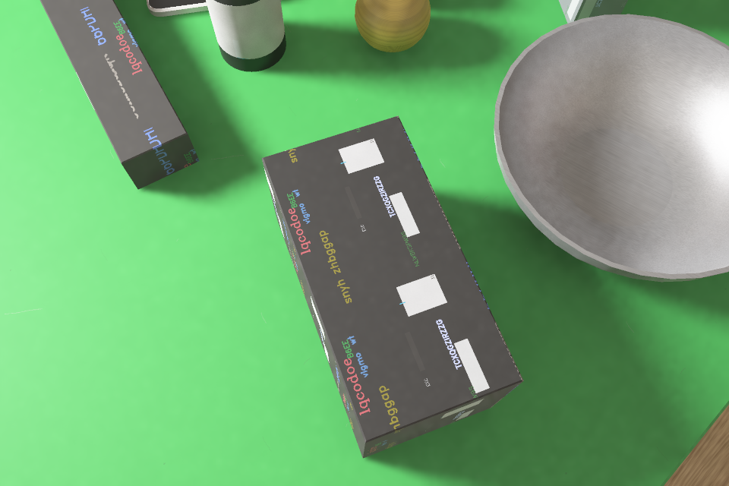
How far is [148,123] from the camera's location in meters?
0.43

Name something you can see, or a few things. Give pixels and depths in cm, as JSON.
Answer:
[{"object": "box", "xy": [387, 285], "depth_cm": 33.7}]

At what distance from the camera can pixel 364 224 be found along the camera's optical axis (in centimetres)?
35.1

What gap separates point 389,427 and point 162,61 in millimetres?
340

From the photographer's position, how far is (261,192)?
0.45 m

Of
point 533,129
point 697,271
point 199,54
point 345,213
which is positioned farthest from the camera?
point 199,54

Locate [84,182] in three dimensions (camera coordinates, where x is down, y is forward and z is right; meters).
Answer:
(-0.042, 0.453, -0.197)

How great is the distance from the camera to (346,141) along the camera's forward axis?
1.219 ft

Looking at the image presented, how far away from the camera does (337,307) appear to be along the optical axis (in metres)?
0.33

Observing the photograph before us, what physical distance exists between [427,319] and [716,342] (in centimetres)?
21.4

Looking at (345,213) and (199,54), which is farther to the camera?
(199,54)

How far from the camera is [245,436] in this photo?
38.7cm

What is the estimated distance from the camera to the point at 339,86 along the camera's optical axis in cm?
48.9

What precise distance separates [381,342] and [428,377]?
0.095 ft

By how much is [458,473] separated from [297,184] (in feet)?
0.64

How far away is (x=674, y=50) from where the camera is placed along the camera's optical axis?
0.46 m

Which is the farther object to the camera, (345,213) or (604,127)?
(604,127)

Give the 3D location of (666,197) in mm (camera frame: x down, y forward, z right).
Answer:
(-32, 452, 212)
